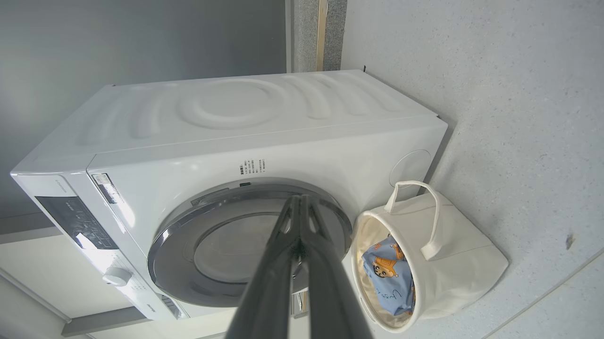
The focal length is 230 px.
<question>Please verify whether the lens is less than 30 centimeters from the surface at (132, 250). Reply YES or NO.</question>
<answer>NO</answer>
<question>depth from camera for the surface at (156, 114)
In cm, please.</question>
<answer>50.5 centimeters</answer>
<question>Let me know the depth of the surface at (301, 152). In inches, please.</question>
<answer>17.6 inches</answer>
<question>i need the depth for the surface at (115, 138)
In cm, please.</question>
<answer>43.2 centimeters</answer>
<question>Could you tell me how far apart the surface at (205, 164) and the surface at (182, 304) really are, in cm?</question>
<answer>50.0 centimeters</answer>
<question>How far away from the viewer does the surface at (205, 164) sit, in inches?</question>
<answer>16.4 inches</answer>
